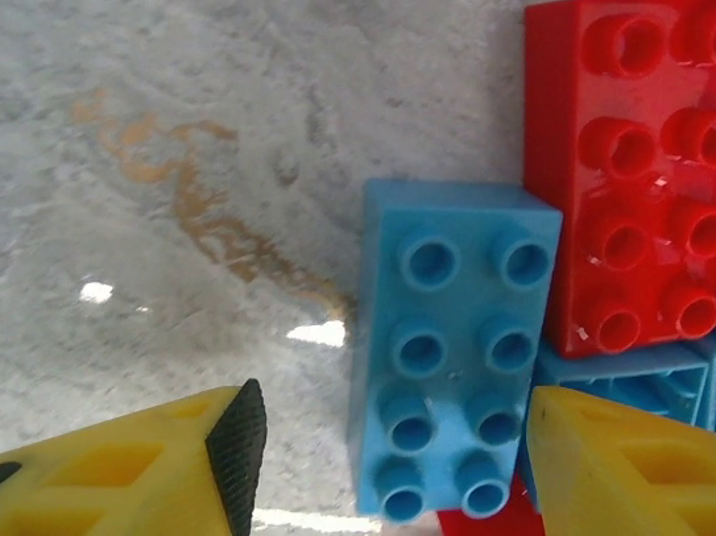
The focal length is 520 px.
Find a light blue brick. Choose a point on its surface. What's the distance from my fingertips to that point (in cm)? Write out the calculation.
Where the fingertips would meet: pixel (392, 415), depth ≈ 9.3 cm
Light blue brick: pixel (455, 325), depth ≈ 8.8 cm
Ahead = object depth - fingertip depth = 8.8 - 9.3 = -0.5 cm
Right of the fingertips ≈ 1.1 cm
Down from the fingertips ≈ -1.7 cm
Straight-line distance = √(ahead² + right² + down²) = √((-0.5)² + 1.1² + (-1.7)²) = 2.1 cm
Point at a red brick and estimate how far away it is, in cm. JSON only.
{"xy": [642, 167], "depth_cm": 8.5}
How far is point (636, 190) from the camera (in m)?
0.088
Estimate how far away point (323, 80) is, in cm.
9.2
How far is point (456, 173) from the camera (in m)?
0.102
